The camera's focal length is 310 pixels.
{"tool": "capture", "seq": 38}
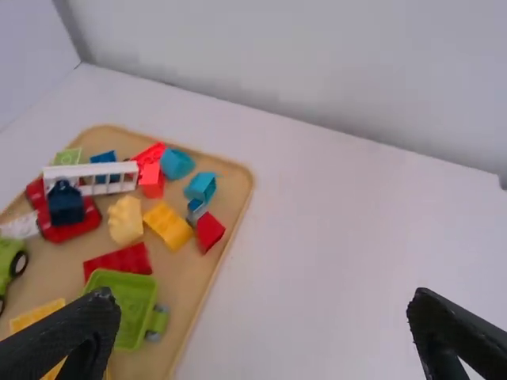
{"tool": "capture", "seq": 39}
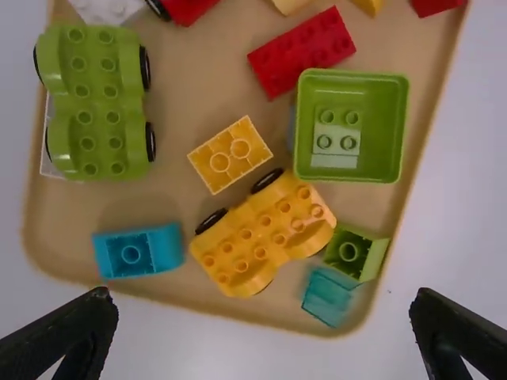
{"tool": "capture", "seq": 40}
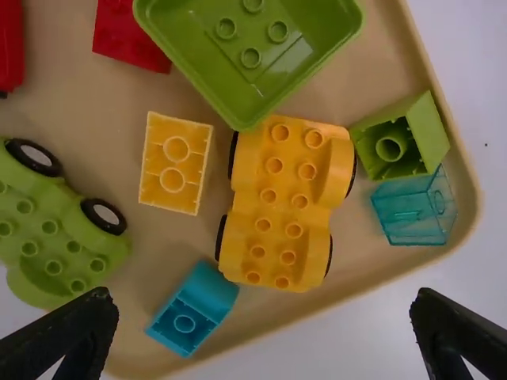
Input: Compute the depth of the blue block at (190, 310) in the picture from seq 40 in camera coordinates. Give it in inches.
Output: I'd say 7 inches.
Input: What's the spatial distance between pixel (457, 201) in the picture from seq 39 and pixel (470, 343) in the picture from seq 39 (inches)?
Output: Straight line: 8 inches.
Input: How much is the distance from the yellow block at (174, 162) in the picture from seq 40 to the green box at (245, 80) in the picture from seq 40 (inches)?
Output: roughly 2 inches
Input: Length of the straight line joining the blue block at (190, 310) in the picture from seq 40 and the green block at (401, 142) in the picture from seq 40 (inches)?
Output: About 6 inches apart.
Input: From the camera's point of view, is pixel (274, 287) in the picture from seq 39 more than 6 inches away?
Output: yes
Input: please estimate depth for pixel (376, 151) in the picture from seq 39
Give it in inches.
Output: Around 8 inches.
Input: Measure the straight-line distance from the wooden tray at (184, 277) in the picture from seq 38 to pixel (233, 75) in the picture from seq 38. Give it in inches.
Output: ~13 inches
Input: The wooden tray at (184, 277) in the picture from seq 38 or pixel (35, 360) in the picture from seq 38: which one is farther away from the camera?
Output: The farther one is the wooden tray at (184, 277) in the picture from seq 38.
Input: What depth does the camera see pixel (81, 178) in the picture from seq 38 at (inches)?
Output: Looks like 15 inches.
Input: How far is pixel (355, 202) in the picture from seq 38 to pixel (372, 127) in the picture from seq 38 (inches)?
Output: Just about 6 inches.
